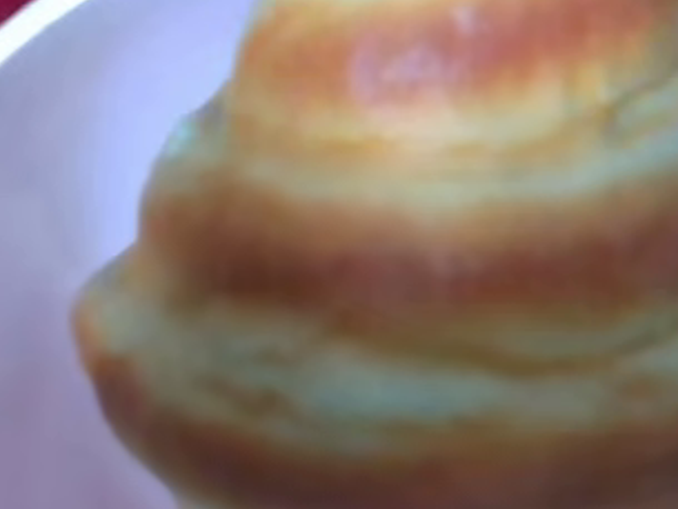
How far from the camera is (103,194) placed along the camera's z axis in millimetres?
200

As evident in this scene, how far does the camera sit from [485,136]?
12.6cm

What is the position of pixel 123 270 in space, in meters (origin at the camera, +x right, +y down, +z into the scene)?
(-0.024, 0.002, 0.154)

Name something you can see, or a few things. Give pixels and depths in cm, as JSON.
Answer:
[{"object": "croissant", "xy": [463, 278], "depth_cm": 12.8}]

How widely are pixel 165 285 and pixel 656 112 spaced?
2.14 inches

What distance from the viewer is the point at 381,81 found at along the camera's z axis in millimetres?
128

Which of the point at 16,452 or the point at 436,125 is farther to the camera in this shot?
the point at 16,452

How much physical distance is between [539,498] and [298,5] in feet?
0.179

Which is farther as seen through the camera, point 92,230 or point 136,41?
point 92,230

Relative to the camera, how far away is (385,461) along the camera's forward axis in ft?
0.431

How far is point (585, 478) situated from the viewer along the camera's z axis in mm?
133

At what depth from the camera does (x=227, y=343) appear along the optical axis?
0.137 meters

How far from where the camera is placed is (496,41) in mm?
125

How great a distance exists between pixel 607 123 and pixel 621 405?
0.028 m

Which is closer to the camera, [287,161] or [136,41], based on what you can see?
[287,161]

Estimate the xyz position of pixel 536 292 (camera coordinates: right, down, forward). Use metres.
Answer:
(0.019, 0.004, 0.128)

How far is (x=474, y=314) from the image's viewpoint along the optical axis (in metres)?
0.128
